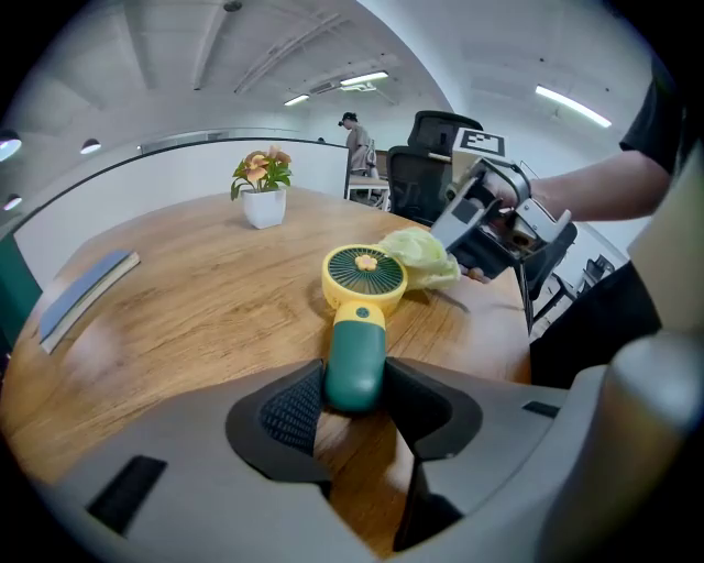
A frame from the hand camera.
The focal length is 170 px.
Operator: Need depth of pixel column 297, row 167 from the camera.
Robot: 77.7 cm
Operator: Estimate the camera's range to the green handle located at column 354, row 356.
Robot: 9.3 cm
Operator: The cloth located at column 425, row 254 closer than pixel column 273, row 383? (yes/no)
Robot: No
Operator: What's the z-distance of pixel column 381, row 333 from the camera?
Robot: 10.5 cm
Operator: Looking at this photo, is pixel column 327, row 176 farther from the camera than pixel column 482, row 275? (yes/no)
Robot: Yes
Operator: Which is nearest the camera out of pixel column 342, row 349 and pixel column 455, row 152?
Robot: Pixel column 342, row 349
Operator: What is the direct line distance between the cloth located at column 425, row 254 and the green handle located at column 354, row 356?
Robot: 10.8 cm
